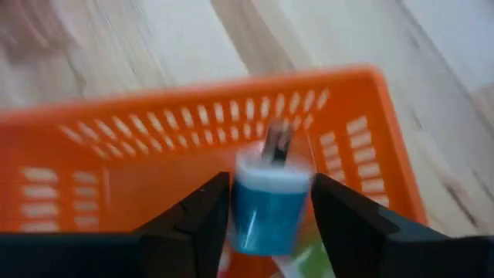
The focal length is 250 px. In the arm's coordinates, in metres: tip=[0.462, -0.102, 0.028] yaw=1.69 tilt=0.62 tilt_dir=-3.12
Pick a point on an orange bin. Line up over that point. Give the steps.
Orange bin: at (139, 135)
Spot straight below the gripper: (271, 183)
Gap right in the image ≈ -0.061 m
Gap up in the image ≈ 0.021 m
Image right, in the arm's axes = (cos(yaw), sin(yaw)) = (cos(1.69), sin(1.69)) = (-0.119, 0.993)
Image up, in the arm's axes = (-sin(yaw), cos(yaw)) = (-0.993, -0.119)
Move = gap right × image right + gap up × image up = -0.061 × (-0.119, 0.993) + 0.021 × (-0.993, -0.119) = (-0.014, -0.063) m
Target = tip + move = (0.462, -0.102) + (-0.014, -0.063) = (0.448, -0.165) m
Length of the move = √((-0.014)² + (-0.063)²) = 0.065 m
Lined up already (within 0.02 m)? 0.065 ≥ 0.02, so no
